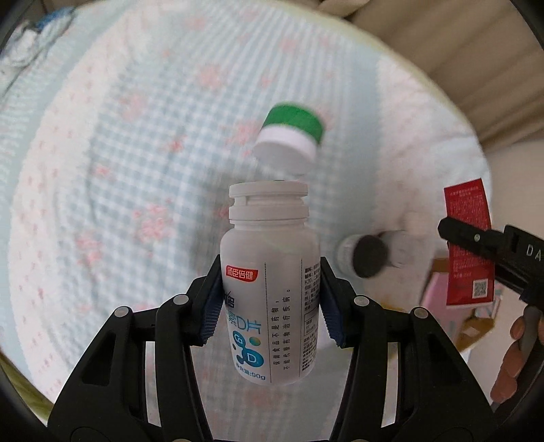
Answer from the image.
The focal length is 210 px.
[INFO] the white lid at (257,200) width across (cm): 1.7
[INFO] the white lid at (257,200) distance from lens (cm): 9.1
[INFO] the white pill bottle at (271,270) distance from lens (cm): 8.2
